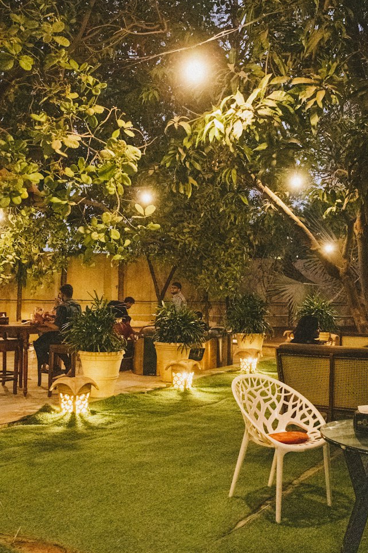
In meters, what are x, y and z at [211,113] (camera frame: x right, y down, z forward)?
(0.19, -1.12, 4.05)

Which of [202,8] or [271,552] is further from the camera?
[202,8]

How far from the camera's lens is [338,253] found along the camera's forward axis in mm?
6639

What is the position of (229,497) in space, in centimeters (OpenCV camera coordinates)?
(32, 153, 413)

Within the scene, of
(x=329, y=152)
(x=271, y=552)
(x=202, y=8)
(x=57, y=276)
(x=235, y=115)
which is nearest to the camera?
(x=271, y=552)

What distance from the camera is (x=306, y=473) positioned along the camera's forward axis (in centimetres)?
487

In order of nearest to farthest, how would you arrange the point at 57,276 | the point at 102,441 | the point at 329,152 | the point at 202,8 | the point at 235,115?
the point at 235,115, the point at 102,441, the point at 202,8, the point at 329,152, the point at 57,276

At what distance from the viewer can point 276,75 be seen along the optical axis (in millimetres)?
4579

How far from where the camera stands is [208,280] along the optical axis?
444 inches

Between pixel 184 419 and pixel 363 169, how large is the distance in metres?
3.35

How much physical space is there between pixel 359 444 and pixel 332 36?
2.67 metres

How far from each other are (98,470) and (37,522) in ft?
3.59

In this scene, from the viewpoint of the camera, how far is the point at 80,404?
21.9 ft

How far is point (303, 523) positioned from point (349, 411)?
1679 mm

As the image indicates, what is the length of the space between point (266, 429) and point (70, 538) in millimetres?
3143

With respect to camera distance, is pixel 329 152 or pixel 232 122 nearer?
pixel 232 122

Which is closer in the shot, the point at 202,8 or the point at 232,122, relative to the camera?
the point at 232,122

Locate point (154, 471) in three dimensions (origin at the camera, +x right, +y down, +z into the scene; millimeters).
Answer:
(-233, 1533, 4703)

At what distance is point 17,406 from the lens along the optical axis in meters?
7.19

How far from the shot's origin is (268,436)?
3.83 meters

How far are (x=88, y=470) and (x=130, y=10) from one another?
458 cm

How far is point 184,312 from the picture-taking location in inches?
368

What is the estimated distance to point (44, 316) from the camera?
9190mm
